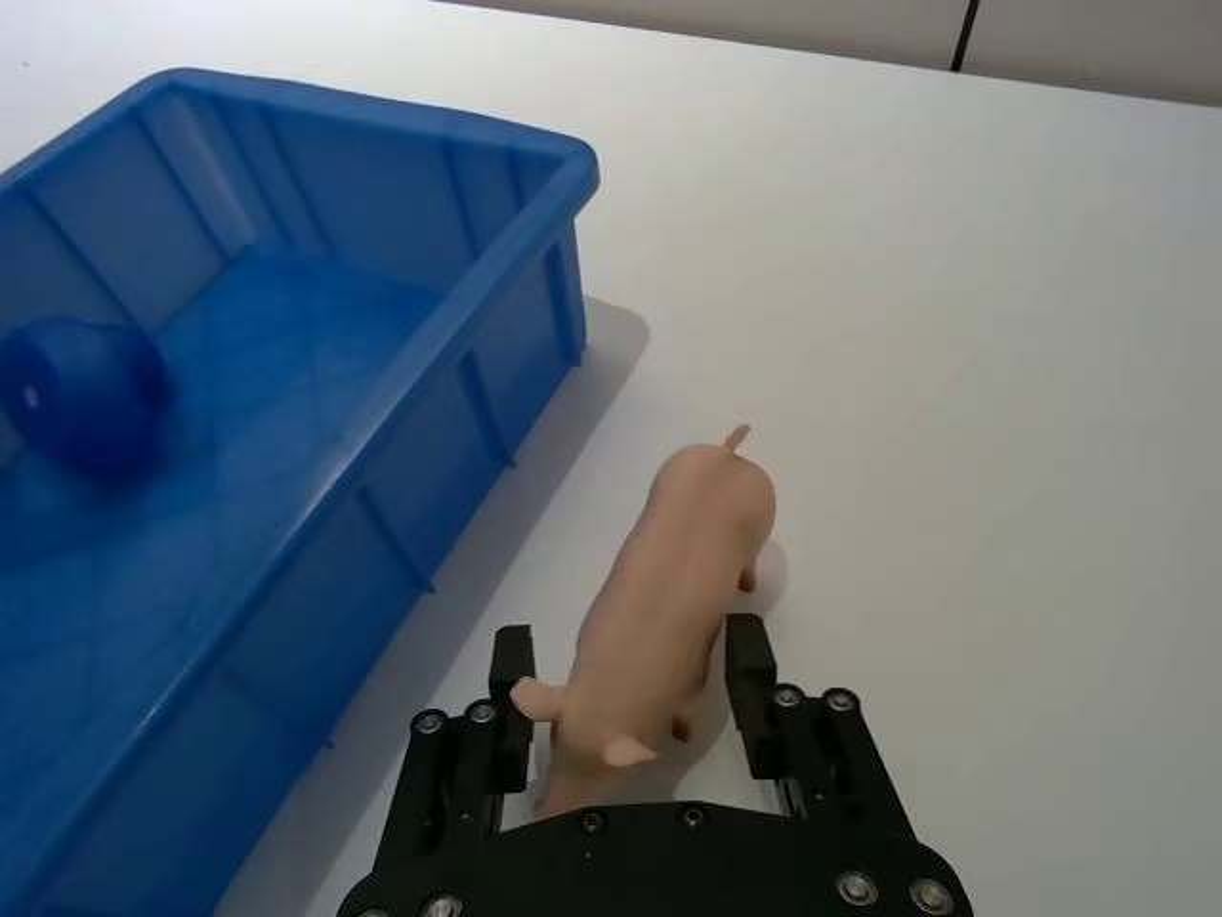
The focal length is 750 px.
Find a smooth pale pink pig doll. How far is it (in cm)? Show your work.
Position in the image: (673, 562)
Endpoints: (537, 812), (762, 468)
Span in the image = sqrt((762 - 537)^2 + (812 - 468)^2) = 411 px
Actual span: about 9.2 cm
Distance from the camera = focal length * actual span / span in the image = 750 * 9.2 / 411 = 16.8 cm
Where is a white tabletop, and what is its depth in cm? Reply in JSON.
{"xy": [993, 308], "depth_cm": 26.4}
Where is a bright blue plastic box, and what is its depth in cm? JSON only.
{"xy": [480, 365], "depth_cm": 19.7}
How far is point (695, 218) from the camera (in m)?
0.308
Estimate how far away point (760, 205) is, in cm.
31.0
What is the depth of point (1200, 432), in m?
0.225
